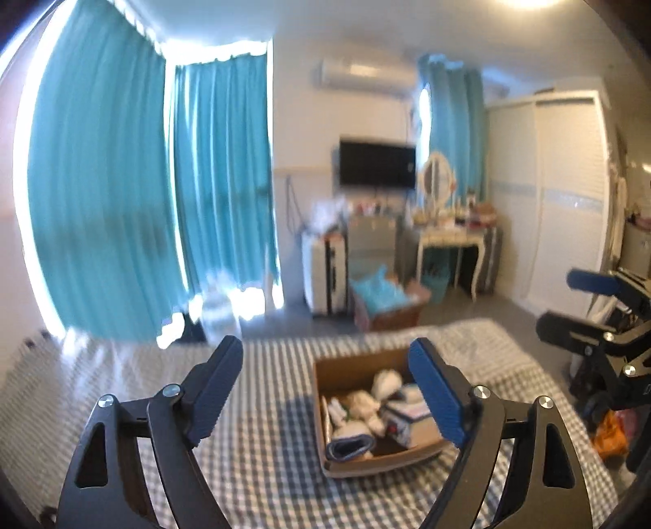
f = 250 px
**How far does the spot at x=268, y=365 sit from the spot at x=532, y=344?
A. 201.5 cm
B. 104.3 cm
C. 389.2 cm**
A

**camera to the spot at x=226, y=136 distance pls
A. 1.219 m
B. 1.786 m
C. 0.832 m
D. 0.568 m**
B

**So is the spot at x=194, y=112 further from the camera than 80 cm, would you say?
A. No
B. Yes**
B

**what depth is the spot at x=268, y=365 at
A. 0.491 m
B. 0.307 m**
A

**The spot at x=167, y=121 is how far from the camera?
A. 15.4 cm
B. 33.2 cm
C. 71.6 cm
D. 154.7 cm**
D

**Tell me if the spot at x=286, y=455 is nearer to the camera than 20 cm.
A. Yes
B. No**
B

